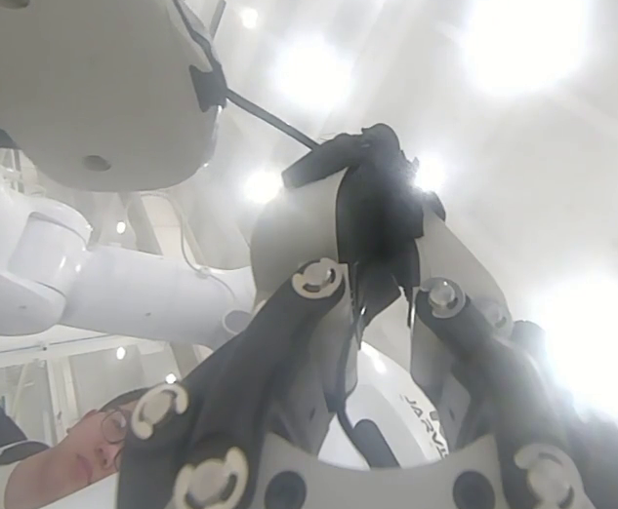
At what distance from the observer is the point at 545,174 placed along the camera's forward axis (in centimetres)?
445.6

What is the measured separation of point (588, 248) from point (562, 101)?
5.431ft

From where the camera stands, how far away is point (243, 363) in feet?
0.27

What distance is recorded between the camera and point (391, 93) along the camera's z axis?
5257 millimetres

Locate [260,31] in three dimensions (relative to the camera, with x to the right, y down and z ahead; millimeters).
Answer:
(-657, -3162, 5917)

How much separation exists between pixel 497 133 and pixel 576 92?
954 millimetres

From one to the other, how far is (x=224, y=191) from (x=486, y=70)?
143.63 inches

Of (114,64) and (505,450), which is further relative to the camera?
(114,64)

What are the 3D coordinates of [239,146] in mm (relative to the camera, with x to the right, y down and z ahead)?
(-831, -1423, 5657)

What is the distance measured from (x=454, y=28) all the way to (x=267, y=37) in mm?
2599

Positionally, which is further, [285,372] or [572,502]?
[285,372]

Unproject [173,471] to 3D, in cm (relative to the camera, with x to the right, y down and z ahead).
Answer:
(-1.8, 3.0, 7.5)

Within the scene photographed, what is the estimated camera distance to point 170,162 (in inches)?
4.36

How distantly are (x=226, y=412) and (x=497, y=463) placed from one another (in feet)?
0.14

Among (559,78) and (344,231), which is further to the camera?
(559,78)

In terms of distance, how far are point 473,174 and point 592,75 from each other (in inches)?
66.59

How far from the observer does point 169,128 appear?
10.3 centimetres

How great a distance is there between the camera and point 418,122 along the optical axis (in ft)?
16.96

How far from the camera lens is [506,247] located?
4930 mm

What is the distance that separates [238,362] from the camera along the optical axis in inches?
3.30

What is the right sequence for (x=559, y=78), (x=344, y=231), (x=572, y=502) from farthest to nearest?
(x=559, y=78), (x=344, y=231), (x=572, y=502)

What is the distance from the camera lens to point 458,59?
4.76 metres

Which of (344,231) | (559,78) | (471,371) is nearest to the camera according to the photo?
(471,371)
